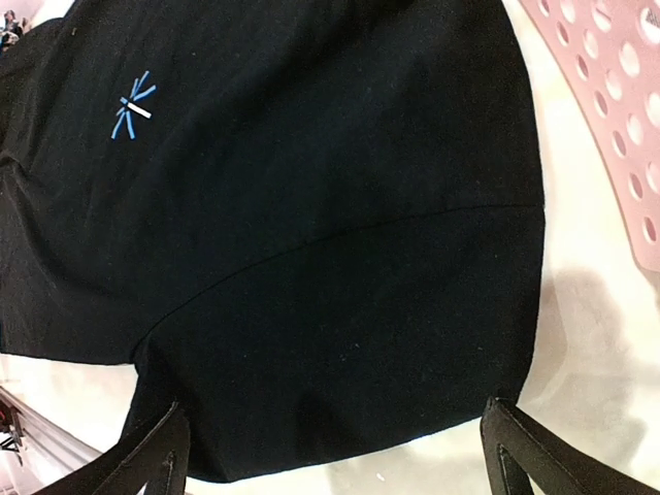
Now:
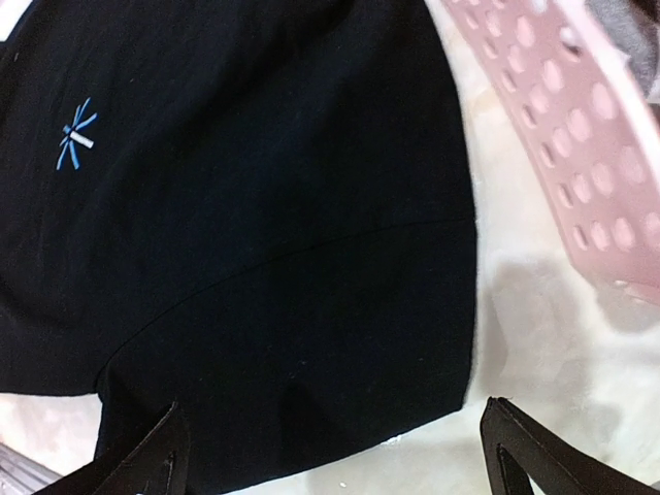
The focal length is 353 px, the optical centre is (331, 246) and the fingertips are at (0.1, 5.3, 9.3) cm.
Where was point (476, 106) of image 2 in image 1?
[546, 95]
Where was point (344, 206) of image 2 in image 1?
[413, 184]
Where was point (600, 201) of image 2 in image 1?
out of view
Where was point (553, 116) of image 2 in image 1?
[627, 102]
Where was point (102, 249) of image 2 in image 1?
[154, 218]
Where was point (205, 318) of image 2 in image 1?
[257, 292]
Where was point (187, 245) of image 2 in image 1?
[244, 217]
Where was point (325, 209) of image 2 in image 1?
[392, 186]
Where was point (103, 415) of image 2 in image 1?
[138, 386]
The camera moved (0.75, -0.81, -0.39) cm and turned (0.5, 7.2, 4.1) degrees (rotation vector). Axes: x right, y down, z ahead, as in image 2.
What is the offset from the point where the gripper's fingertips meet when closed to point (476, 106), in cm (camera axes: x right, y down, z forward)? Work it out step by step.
Same point in image 1: (546, 95)
Lens distortion: too large to triangulate
Depth ≈ 12.8 cm
Right of the camera ≈ 5.9 cm
Down from the camera ≈ -5.7 cm
From the fingertips = (right, down, depth) - fingertips = (5.9, -5.7, 12.8) - (0.1, 5.3, 9.3) = (5.8, -11.0, 3.5) cm
Would the fingertips close on that exact spot? no
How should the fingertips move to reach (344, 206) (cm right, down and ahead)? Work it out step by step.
Same point in image 1: (413, 184)
Lens distortion: small
Corrected for the turn = (413, 184) rotated by (-0.5, -7.2, -4.1) degrees = (363, 184)
Shift in y = 184 - 206 = -22 px
Pixels from centre = 184 - 246 = -62 px
Depth = (focal length × move down - pixels from centre × move ahead) / shift = (353 × (-0.81) - (-62) × (-0.39)) / (-22) = (-285.93 - 24.18) / (-22) = -310.11 / (-22) = 14.1 cm
Right of the camera = (x - centre x) × depth / focal length = (344 - 331) × 14.1 / 353 = 0.5 cm
Down from the camera = (y - centre y) × depth / focal length = (206 - 246) × 14.1 / 353 = -1.6 cm
From the fingertips = (right, down, depth) - fingertips = (0.5, -1.6, 14.1) - (0.1, 5.3, 9.3) = (0.4, -6.9, 4.8) cm
Would the fingertips close on that exact spot? no
